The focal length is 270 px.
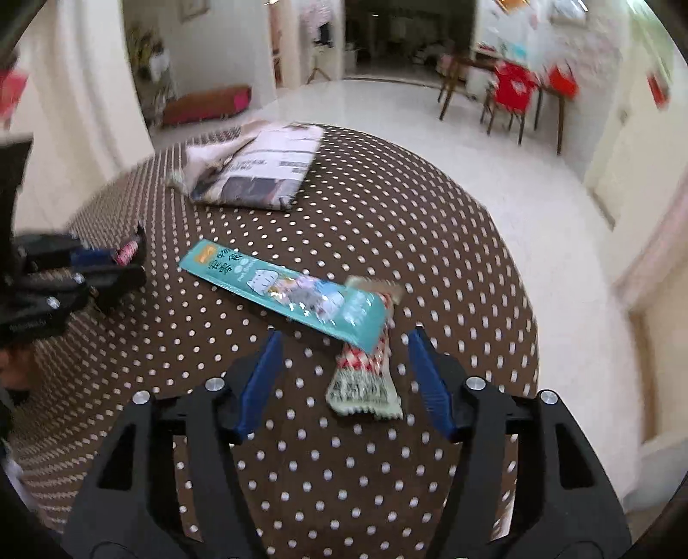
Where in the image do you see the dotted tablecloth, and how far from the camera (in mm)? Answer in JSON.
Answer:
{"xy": [387, 224], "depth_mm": 184}

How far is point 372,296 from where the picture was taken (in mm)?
132

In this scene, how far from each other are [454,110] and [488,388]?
11.298 feet

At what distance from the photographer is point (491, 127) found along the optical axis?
229.7 centimetres

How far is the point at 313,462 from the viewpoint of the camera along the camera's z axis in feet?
0.30

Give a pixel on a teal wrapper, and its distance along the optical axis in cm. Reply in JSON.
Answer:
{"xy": [280, 288], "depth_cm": 14.1}

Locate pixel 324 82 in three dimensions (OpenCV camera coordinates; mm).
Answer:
(-338, -2969, 3539)

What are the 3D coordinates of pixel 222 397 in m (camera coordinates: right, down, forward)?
(-0.037, 0.040, 0.067)

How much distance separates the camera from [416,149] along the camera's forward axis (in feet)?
5.92

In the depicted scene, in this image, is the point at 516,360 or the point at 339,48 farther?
the point at 339,48

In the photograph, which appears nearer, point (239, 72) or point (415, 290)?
point (415, 290)

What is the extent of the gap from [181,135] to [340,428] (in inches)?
131.58

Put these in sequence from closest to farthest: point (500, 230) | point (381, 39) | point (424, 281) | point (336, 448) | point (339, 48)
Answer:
point (336, 448), point (424, 281), point (500, 230), point (339, 48), point (381, 39)

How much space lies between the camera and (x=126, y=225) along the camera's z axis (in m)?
0.20

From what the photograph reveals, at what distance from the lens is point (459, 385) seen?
76 millimetres

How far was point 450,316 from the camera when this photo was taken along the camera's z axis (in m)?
0.14

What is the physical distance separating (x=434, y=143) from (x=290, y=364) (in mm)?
2191

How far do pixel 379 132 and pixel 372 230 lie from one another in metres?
2.15

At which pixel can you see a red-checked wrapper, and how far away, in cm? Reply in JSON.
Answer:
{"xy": [366, 379], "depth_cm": 11.0}

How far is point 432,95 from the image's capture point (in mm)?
3055
